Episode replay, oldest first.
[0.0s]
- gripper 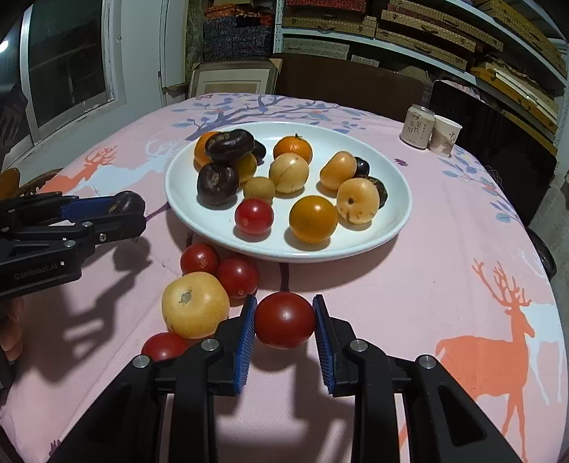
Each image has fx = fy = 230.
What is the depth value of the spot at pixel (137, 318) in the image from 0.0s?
Approx. 13.5 cm
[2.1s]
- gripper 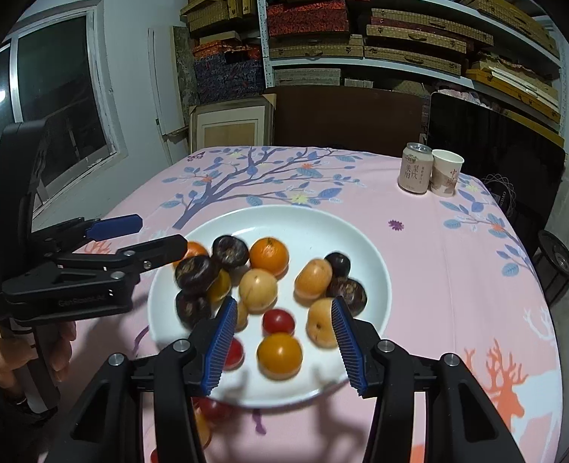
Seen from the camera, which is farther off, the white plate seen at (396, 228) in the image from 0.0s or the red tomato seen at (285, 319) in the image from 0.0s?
The white plate
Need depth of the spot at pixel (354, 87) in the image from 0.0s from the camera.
Approx. 107.9 cm
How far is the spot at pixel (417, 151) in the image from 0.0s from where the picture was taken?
Approx. 41.0 cm
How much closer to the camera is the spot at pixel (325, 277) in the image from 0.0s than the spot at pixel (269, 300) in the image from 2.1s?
4.1 cm
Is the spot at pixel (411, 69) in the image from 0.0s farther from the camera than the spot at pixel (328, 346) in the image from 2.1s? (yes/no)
Yes
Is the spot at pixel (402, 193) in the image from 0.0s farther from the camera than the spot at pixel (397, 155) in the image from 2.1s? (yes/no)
No
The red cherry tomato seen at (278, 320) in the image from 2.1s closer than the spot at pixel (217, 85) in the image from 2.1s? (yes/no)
Yes
